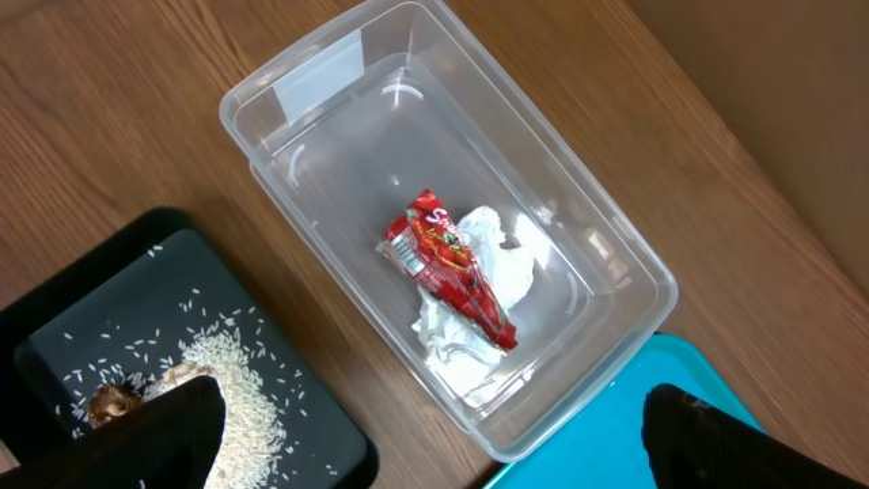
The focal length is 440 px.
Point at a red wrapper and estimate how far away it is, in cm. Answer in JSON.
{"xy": [427, 249], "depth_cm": 33.7}
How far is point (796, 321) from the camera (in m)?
0.453
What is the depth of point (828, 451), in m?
0.435
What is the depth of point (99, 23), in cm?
39.6
